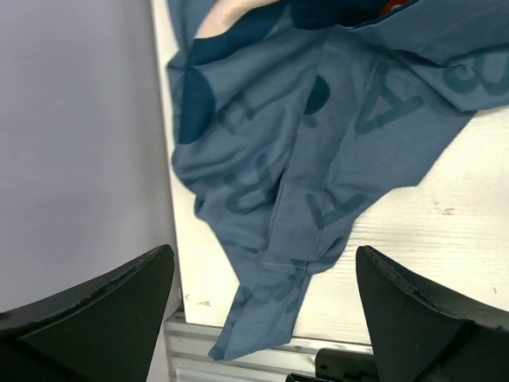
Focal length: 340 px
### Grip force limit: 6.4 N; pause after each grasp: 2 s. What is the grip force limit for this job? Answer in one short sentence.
The grip force limit is 6.4 N.

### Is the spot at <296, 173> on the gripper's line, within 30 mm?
Nope

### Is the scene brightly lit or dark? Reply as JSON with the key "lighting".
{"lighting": "brightly lit"}

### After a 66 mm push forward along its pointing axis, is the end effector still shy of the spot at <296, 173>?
Yep

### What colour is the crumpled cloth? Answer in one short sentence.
The cloth is a dull greyish blue with darker blue markings.

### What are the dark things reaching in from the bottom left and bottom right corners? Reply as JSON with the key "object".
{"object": "gripper fingers"}

